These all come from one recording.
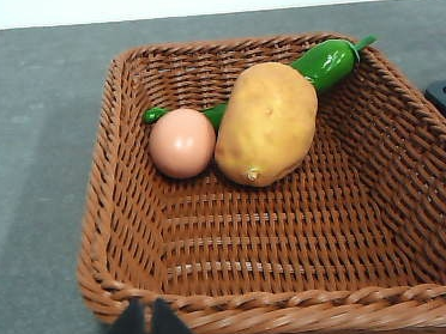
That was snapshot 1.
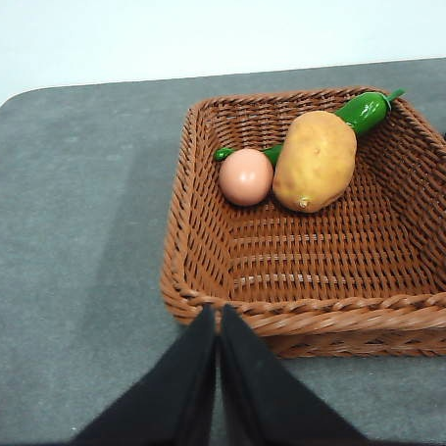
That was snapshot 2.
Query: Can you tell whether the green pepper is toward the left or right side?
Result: right
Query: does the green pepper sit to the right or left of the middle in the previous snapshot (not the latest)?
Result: right
